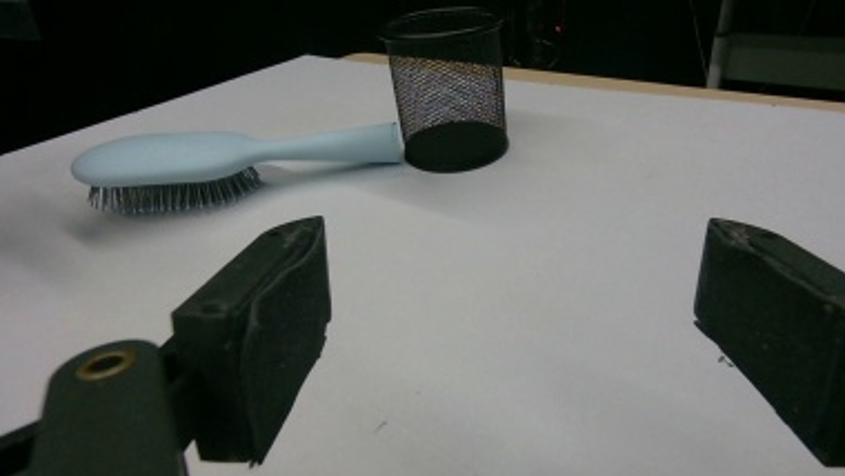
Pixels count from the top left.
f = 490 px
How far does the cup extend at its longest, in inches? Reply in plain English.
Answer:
Maybe 4.9 inches.
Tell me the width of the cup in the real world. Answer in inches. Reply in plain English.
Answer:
roughly 3.0 inches
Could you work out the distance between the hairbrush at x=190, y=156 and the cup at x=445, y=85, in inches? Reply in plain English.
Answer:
~7.1 inches
